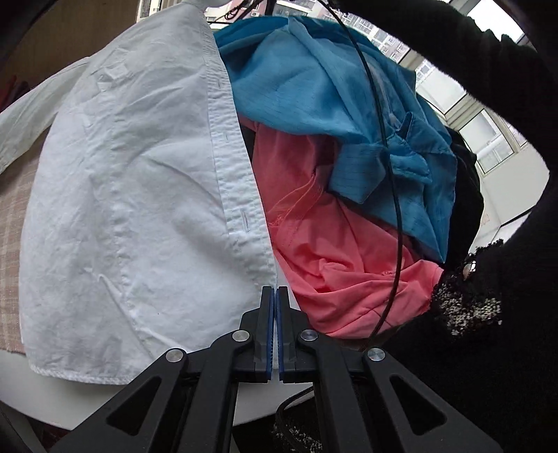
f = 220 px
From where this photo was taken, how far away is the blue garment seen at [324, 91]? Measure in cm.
13.5
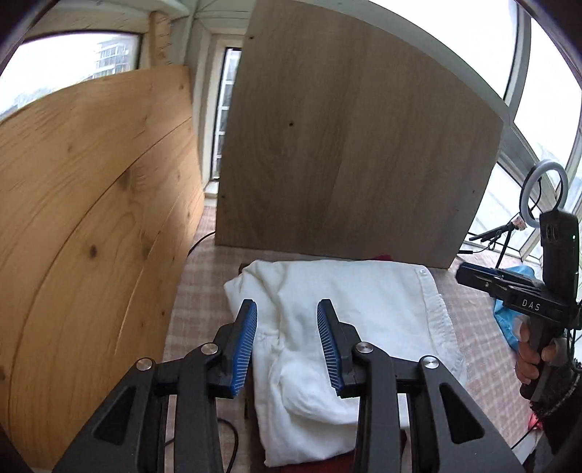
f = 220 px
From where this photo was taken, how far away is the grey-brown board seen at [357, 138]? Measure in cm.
28.4
